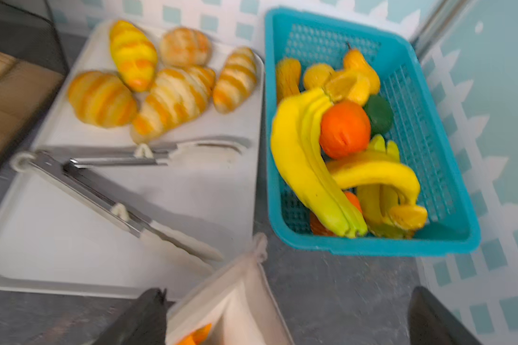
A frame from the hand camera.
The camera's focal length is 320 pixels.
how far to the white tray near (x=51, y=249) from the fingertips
Approximately 346 mm.
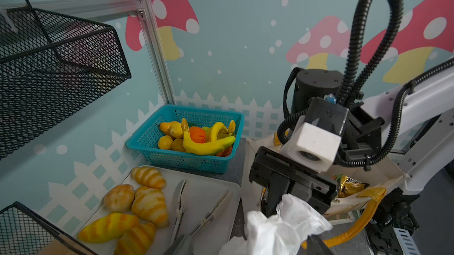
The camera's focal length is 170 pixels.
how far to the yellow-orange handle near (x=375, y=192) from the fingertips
Approximately 326 mm.
